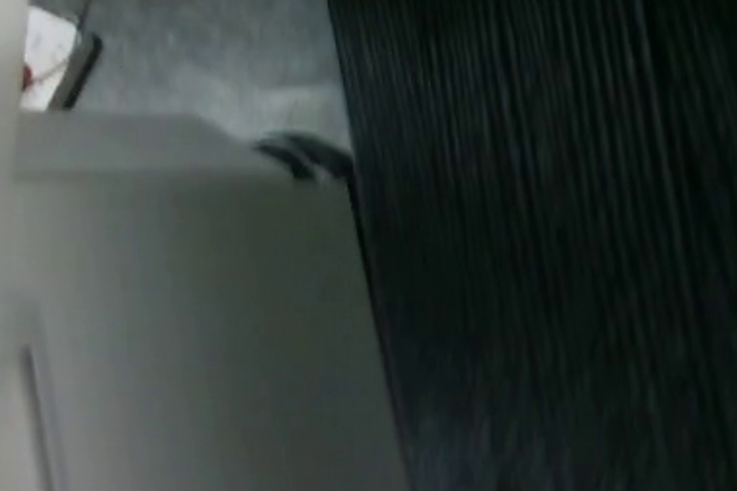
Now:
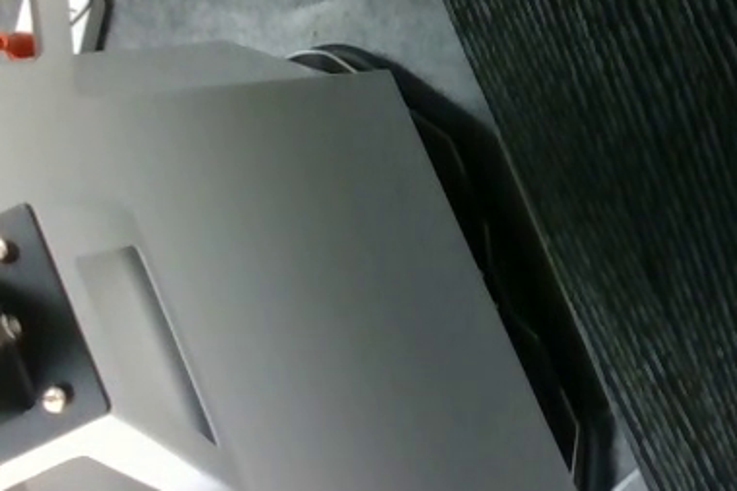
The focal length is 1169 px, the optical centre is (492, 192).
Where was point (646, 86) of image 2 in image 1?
[526, 326]
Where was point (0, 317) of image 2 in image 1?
out of view
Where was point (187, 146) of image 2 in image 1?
[115, 241]
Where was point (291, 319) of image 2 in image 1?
[178, 428]
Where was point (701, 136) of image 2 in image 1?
[566, 386]
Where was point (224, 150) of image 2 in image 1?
[152, 248]
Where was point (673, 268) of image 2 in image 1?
out of view
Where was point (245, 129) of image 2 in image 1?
[180, 227]
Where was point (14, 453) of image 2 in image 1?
out of view
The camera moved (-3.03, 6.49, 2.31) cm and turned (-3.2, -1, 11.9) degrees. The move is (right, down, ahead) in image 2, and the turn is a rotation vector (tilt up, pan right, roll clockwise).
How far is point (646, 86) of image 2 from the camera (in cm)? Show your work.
Match in image 1: (526, 326)
Lens distortion: small
Corrected for the turn = (526, 326) rotated by (3.2, 1, -11.9) degrees = (566, 249)
Shift in y = 249 − 86 = 163 px
Pixels from centre = 249 − 192 = 57 px
Depth = (focal length × move down − pixels from centre × move ahead) / shift = (1169 × 6.49 − 57 × 2.31) / 163 = (7586.81 − 131.67) / 163 = 7455.14 / 163 = 45.7 cm
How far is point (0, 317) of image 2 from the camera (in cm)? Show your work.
Match in image 1: out of view, so can't triangulate
Estimated depth ≈ 39.1 cm
